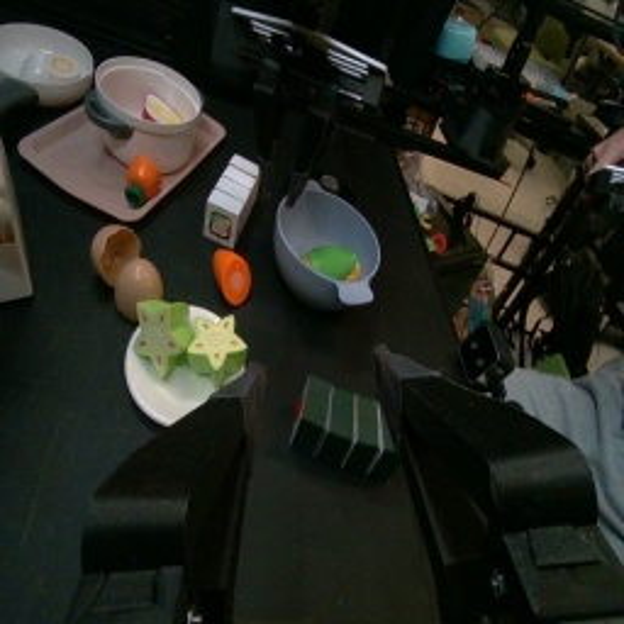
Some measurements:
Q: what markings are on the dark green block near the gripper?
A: It has thin pale stripes running across it, splitting it into sections.
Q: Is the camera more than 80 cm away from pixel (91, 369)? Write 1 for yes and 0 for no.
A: 0
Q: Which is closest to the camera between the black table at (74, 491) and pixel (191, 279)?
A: The black table at (74, 491) and pixel (191, 279) differ in depth, and the closer of them is the black table at (74, 491).
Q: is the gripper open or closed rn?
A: open
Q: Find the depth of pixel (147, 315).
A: The distance between the lens and pixel (147, 315) is 33.5 cm.
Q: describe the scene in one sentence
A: A black two-jaw gripper is over a dark table with toy food on it, including star-shaped green slices on a white plate, brown eggshell pieces, a blue-grey bowl, and a pot on a pink tray.
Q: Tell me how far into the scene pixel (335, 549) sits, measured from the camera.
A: The depth at pixel (335, 549) is 32.3 cm.
